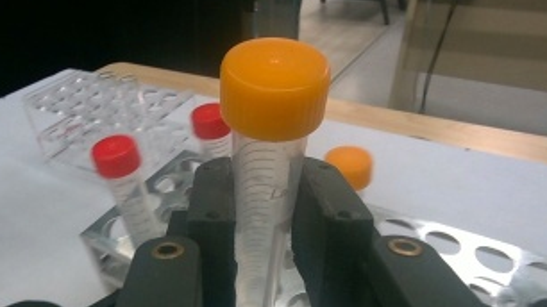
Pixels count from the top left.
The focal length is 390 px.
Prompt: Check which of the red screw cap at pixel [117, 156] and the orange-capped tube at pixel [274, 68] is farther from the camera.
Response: Farther: the red screw cap

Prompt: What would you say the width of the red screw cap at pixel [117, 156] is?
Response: Close to 1.9cm.

